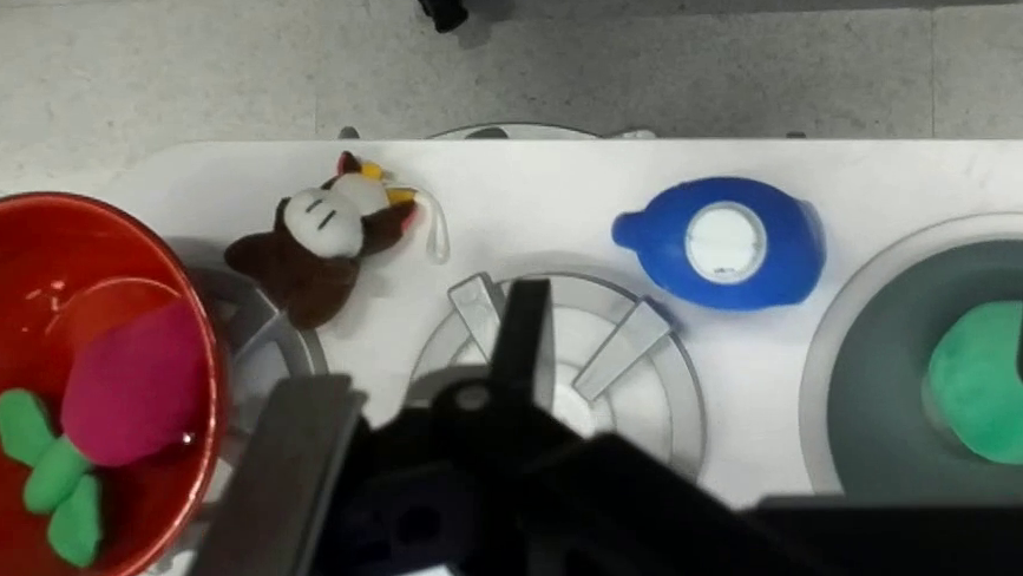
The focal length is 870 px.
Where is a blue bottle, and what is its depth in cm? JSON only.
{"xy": [721, 244], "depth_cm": 26.4}
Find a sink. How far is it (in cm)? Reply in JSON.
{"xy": [878, 406], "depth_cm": 37.3}
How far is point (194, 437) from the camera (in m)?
0.372
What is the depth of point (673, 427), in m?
0.374
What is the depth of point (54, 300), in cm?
40.0
